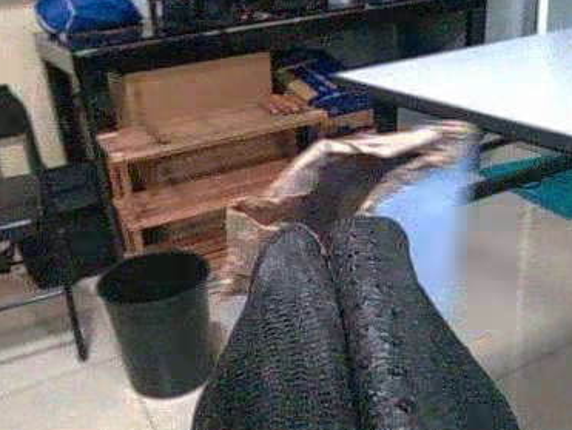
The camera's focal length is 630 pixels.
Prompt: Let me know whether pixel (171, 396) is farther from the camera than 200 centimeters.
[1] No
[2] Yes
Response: 1

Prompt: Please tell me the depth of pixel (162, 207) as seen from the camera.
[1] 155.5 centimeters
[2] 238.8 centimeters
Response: 1

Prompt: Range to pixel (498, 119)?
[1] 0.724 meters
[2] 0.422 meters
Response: 1

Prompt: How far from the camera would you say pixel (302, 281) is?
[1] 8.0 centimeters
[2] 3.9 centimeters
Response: 1

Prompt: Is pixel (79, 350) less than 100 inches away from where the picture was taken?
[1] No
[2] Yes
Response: 2

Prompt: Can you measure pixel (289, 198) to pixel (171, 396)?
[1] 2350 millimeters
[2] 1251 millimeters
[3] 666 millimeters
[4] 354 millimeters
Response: 2

